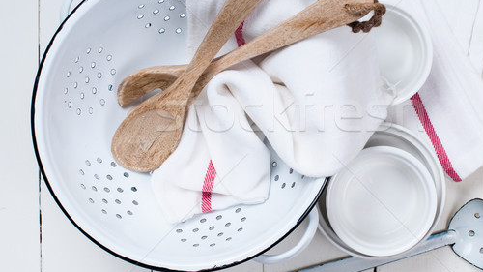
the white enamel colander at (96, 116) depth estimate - 0.701 m
